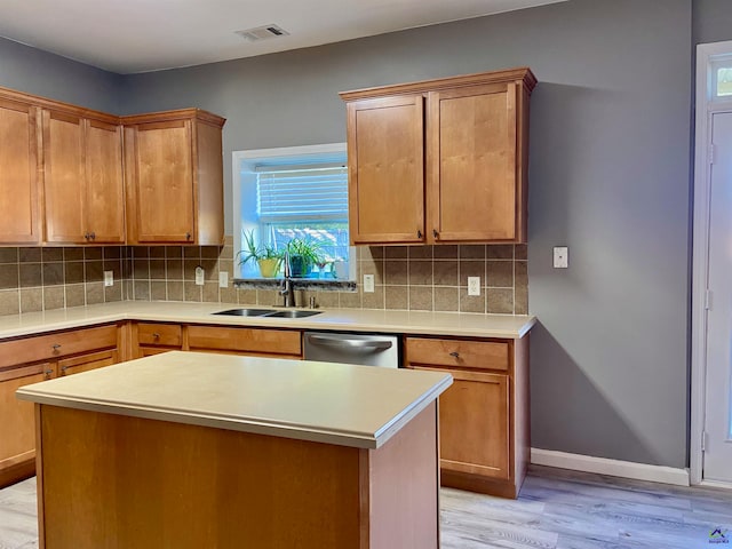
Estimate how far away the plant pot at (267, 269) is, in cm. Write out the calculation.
Endpoints: (257, 262), (280, 262)
Physical size ≈ 16.4 cm
Size in the image = 280 - 257 = 23 px
Focal length ≈ 570 px
Distance from the camera = focal length × physical size / size in the image = 570 × 16.4 / 23 = 406.4 cm
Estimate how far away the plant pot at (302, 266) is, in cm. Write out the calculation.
Endpoints: (289, 266), (312, 266)
Physical size ≈ 16.0 cm
Size in the image = 312 - 289 = 23 px
Distance from the camera = focal length × physical size / size in the image = 570 × 16.0 / 23 = 396.5 cm
